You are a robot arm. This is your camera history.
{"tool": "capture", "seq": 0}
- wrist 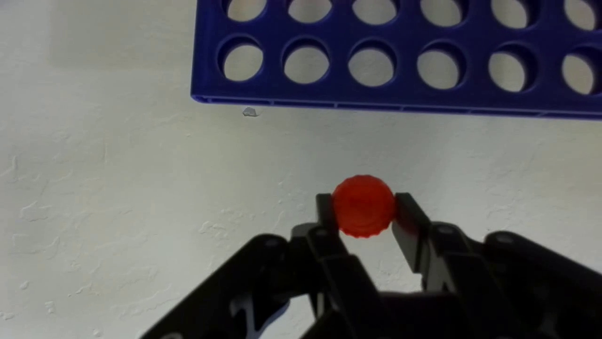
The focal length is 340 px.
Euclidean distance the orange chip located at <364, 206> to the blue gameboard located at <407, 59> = 8.1 cm.
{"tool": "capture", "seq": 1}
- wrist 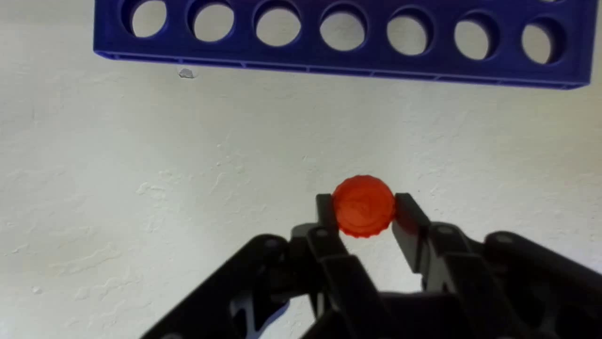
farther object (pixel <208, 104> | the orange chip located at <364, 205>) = Pixel <208, 104>.
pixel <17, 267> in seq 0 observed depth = 30.3 cm.
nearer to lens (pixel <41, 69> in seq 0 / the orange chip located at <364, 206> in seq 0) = The orange chip located at <364, 206> in seq 0.
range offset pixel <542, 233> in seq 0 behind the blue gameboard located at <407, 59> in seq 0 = 16.8 cm.
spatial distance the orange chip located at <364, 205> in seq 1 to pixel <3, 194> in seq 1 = 32.5 cm.
